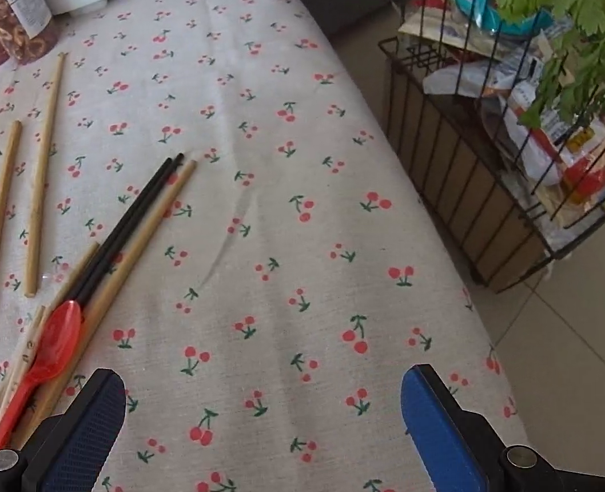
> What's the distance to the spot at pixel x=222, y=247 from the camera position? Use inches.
Approximately 9.1 in.
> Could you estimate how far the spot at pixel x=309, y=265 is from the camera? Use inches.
8.8 in or so.
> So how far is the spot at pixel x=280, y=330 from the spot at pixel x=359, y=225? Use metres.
0.072 m or so.
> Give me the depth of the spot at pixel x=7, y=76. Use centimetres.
The camera is 31.5 cm from the spot at pixel x=7, y=76.
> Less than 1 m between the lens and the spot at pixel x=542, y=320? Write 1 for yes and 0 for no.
1
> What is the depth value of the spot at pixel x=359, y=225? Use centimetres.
Somewhere near 23.1 cm.
